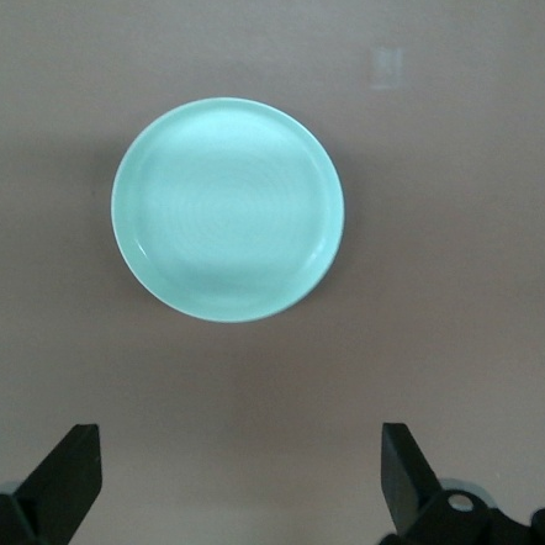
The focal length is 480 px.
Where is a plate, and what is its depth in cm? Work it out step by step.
Position in the image: (227, 200)
Edges: (111, 209), (343, 209)
Size in the image = 343 - 111 = 232 px
Physical size ~ 18.5 cm
Depth = focal length * physical size / size in the image = 480 * 18.5 / 232 = 38.3 cm
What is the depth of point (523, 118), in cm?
38.6
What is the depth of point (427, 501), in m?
0.11
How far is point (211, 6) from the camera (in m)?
0.35
